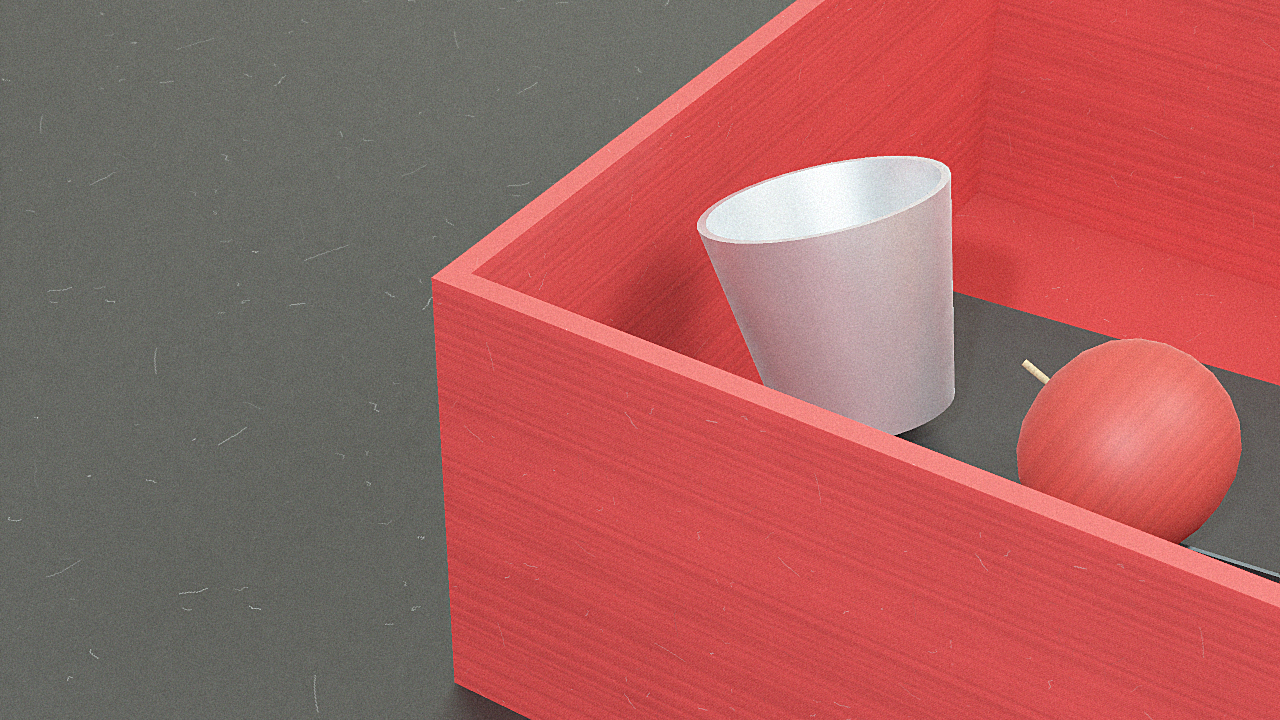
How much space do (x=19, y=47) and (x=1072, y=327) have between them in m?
0.596

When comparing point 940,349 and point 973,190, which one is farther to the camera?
point 973,190

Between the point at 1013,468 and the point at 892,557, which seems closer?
the point at 892,557

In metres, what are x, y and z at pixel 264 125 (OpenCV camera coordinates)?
(-0.183, -0.114, 1.106)

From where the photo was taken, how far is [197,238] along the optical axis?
3.358ft

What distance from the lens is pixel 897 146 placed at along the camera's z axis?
95.3 cm

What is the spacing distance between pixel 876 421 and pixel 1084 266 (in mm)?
292

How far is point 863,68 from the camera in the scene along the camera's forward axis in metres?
0.897

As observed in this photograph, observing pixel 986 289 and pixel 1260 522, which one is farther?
pixel 986 289

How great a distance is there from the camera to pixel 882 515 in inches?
25.09

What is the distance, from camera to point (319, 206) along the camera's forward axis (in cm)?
104.6

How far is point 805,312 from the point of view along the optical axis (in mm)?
728

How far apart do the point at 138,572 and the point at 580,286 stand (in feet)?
0.693

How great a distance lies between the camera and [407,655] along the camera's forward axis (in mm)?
805

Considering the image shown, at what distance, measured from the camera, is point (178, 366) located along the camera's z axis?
944 millimetres

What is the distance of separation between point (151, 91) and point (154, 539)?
13.70 inches

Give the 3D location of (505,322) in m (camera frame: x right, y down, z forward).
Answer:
(-0.041, -0.011, 0.685)

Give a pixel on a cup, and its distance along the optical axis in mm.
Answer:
(846, 286), 721 mm
